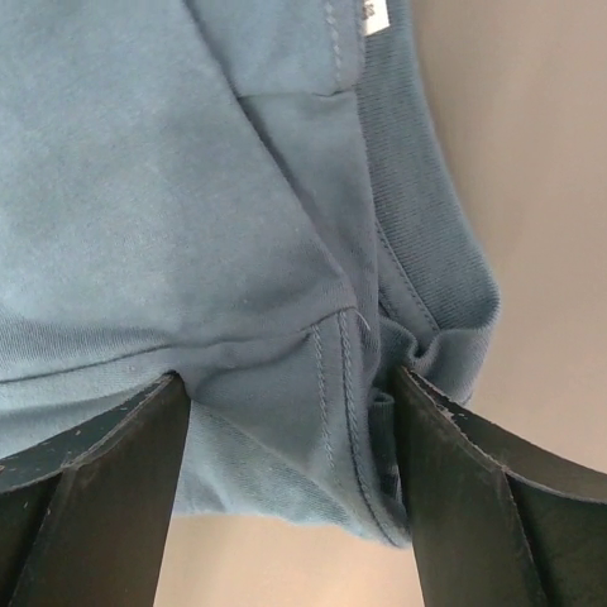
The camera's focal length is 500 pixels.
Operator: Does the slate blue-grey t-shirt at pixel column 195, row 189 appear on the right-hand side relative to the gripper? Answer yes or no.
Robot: no
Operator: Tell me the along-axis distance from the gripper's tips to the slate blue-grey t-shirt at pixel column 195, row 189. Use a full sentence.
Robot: To be level with the slate blue-grey t-shirt at pixel column 195, row 189, the gripper must still advance 2.1cm.
